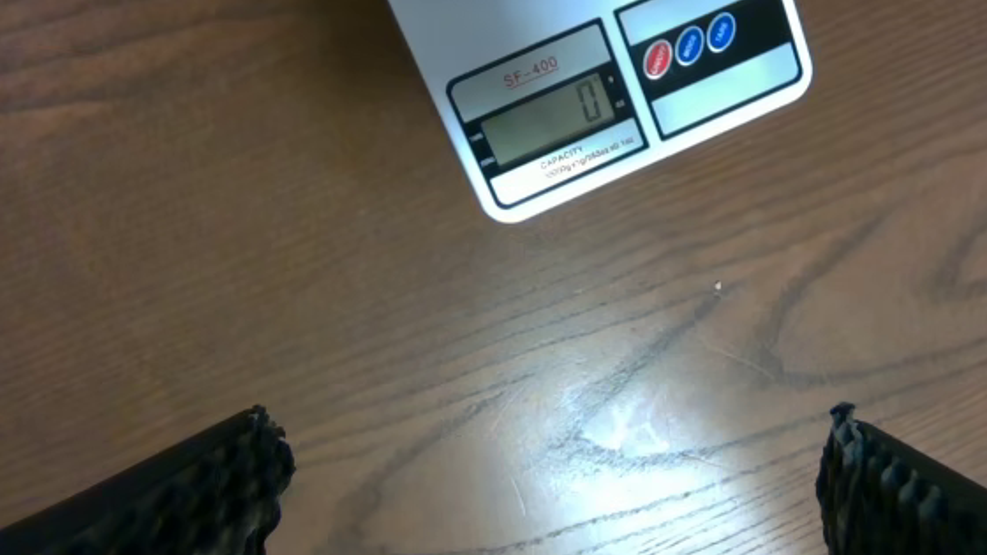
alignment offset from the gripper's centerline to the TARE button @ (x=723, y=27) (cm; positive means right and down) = [6.7, -5.2]
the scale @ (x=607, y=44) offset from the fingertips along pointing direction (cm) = 17.1
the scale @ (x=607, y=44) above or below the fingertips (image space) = above
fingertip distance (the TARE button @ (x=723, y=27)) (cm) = 19.8
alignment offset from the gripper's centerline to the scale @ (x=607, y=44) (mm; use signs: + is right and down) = [20, -45]
